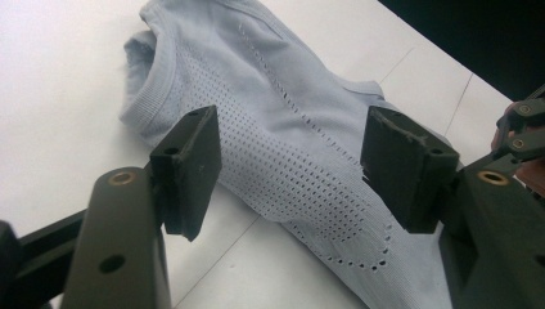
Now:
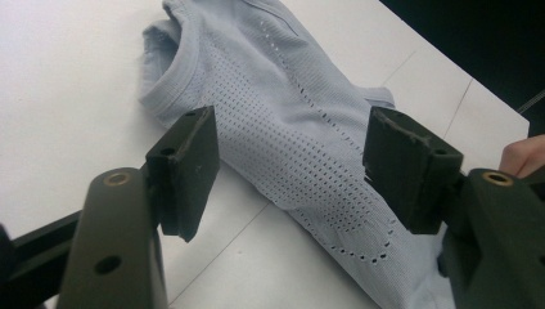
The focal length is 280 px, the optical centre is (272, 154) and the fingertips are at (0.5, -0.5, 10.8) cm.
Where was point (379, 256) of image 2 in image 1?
[379, 264]
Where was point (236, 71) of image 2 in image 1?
[216, 81]
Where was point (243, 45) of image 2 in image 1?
[222, 52]
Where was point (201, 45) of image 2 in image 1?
[178, 56]
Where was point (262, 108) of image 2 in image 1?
[245, 118]
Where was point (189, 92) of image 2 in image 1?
[168, 107]
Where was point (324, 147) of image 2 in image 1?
[310, 155]
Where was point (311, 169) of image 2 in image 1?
[298, 179]
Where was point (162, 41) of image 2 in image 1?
[147, 52]
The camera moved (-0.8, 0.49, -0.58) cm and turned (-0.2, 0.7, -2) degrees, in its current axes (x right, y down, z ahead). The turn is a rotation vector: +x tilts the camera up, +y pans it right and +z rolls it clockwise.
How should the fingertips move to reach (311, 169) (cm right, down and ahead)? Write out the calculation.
Same point in image 1: (298, 179)
Lens distortion: small, but there's too little parallax to triangulate reliably
Depth: about 17.1 cm
Right of the camera = (x - centre x) * depth / focal length = (311 - 272) * 17.1 / 280 = 2.4 cm
Down from the camera = (y - centre y) * depth / focal length = (169 - 154) * 17.1 / 280 = 0.9 cm
From the fingertips = (right, down, depth) - fingertips = (2.4, 0.9, 17.1) - (0.5, -0.5, 10.8) = (1.9, 1.4, 6.3) cm
Is that point where the fingertips would close? no
